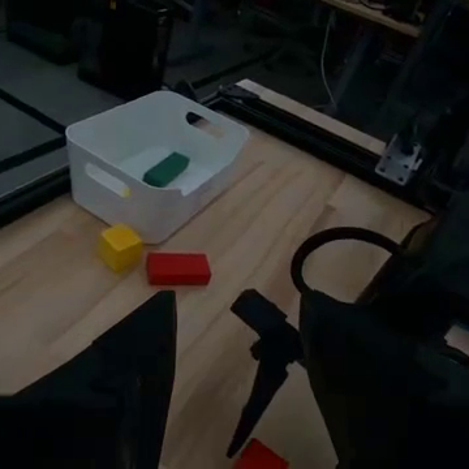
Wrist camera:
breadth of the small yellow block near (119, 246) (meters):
0.042
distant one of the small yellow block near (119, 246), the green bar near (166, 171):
green bar
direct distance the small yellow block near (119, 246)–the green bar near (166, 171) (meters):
0.167
